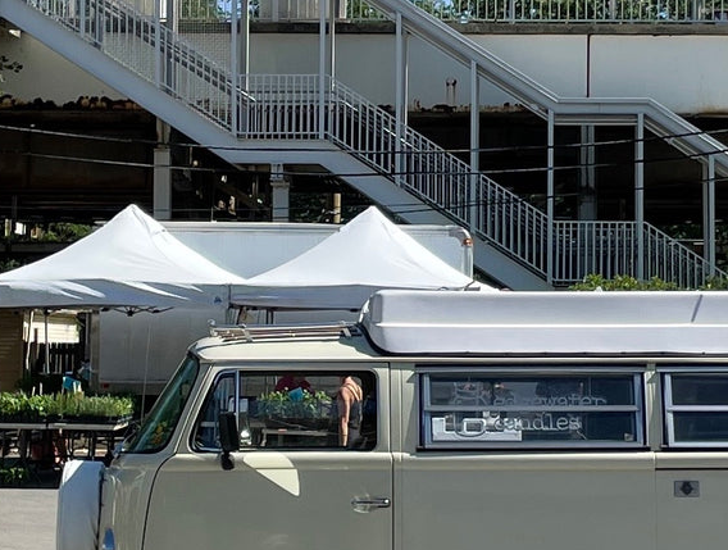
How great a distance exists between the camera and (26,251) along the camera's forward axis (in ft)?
108

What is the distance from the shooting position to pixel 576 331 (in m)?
7.73

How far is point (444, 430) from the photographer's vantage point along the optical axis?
24.9 feet

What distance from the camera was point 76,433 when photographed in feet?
60.2

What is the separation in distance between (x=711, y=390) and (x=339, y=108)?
18879 millimetres

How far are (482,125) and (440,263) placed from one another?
1051cm

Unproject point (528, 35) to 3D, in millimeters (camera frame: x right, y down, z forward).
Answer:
(3100, -4510, 28775)

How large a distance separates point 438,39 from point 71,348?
16777 mm

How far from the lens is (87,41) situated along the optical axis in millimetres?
25815

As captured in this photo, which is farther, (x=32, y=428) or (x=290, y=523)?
(x=32, y=428)

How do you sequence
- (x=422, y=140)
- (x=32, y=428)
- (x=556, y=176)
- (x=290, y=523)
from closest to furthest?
(x=290, y=523) < (x=32, y=428) < (x=422, y=140) < (x=556, y=176)

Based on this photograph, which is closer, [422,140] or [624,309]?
[624,309]

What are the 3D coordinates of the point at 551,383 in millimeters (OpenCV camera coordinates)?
(944, 547, 7667)

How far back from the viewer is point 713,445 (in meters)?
7.63

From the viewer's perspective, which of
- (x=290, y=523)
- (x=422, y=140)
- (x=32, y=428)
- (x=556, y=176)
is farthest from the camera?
(x=556, y=176)

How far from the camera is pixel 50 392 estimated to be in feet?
71.9

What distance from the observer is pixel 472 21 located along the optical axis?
29.0 m

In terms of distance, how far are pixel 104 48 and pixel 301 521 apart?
19680mm

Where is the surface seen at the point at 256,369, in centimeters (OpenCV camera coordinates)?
(-53, 47, 767)

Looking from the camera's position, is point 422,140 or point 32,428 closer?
point 32,428

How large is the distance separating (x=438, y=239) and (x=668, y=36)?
951 cm

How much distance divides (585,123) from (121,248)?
9946mm

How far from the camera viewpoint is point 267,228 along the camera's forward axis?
21.5 m
